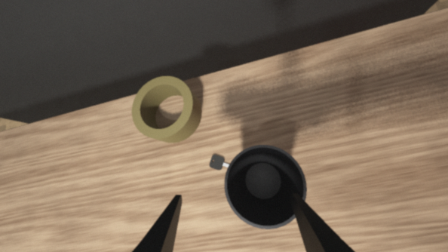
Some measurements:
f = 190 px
Q1. Does the surface at (x=301, y=177) appear closer to the camera than the key @ (x=217, y=162) in this picture? (yes/no)
A1. yes

Q2. What's farther from the viewpoint: the cup @ (x=264, y=185) or the surface at (x=32, y=142)? Answer in a sentence.
A2. Between the cup @ (x=264, y=185) and the surface at (x=32, y=142), the object deeper in the scene is the surface at (x=32, y=142).

Q3. What's the distance to the surface at (x=423, y=138) from the camera position? Roughly is fine. Tell me briefly.
A3. The surface at (x=423, y=138) is at a depth of 0.27 metres.

Q4. Checking: how far is the cup @ (x=264, y=185) from the surface at (x=421, y=245)? Roughly is fine. Answer in a sentence.
A4. The real-world distance between the cup @ (x=264, y=185) and the surface at (x=421, y=245) is approximately 0.21 metres.

